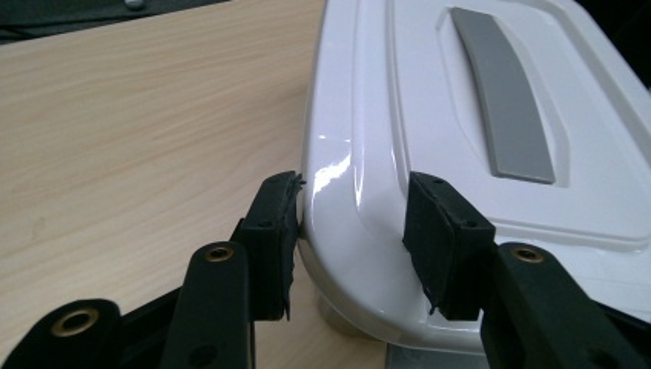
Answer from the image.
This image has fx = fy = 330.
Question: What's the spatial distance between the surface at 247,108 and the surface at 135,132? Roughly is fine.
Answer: ~10 cm

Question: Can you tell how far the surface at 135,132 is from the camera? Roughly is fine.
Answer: Roughly 28 cm from the viewpoint.

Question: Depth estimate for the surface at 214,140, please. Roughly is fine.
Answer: Roughly 29 cm.

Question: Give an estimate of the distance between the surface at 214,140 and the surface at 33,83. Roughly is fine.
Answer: Around 18 cm.

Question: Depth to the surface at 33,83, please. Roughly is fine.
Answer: Somewhere near 30 cm.

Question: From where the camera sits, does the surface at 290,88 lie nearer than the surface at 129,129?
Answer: no

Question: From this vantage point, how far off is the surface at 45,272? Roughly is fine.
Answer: Depth: 21 cm.

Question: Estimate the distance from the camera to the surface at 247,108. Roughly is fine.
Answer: I'd estimate 31 cm.

